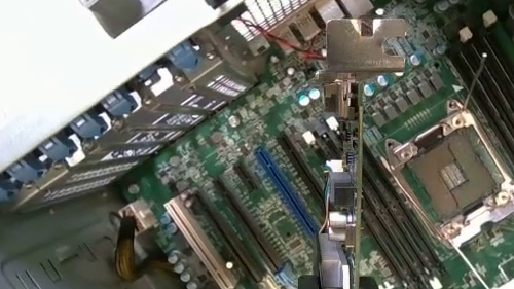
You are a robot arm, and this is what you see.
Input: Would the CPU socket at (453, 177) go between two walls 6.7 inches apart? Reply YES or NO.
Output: YES
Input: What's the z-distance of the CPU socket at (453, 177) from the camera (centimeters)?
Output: 31.5 centimeters
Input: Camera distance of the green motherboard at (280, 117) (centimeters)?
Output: 31.7 centimeters
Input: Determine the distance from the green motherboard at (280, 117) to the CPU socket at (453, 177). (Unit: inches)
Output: 5.6 inches
